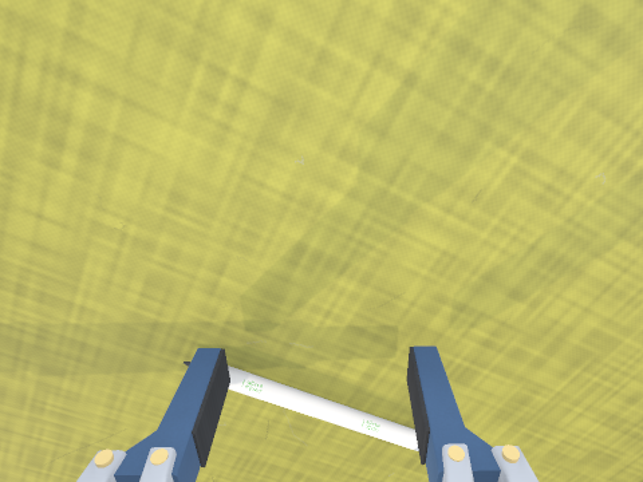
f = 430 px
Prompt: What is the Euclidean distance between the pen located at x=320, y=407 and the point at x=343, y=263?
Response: 0.069 meters

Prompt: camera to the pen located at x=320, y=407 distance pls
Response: 0.181 meters

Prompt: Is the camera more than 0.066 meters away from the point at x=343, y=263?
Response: yep

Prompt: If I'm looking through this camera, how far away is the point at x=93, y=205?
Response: 0.146 meters

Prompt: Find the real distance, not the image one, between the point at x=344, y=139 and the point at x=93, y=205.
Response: 0.086 meters

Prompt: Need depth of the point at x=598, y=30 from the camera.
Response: 0.113 meters

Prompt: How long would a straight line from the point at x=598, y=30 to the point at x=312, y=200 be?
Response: 0.095 meters

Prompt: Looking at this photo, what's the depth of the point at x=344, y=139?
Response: 0.132 meters

